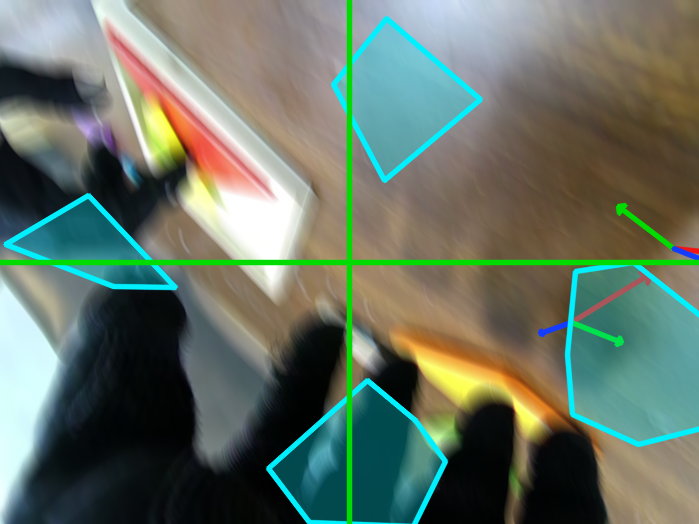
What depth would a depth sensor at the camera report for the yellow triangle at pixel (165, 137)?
about 25.6 cm
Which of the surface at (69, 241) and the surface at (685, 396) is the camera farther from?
the surface at (69, 241)
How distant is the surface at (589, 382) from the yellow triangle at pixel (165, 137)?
about 26.6 cm
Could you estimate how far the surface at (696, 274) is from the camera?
about 10.1 cm
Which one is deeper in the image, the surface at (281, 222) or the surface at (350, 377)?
the surface at (350, 377)
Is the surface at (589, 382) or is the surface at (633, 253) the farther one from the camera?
the surface at (589, 382)
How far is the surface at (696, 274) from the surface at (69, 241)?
about 28.6 cm
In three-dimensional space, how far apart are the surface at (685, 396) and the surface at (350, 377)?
about 26.2 cm
